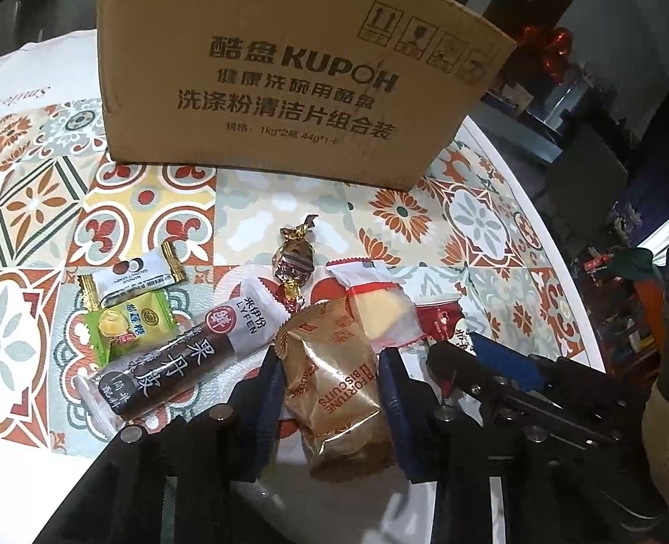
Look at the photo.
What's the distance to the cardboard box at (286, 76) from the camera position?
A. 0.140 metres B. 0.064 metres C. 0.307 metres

A. 0.140 metres

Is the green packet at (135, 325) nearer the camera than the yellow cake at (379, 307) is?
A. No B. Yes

B. Yes

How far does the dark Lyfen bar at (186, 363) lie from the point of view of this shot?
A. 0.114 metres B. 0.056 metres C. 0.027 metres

A. 0.114 metres

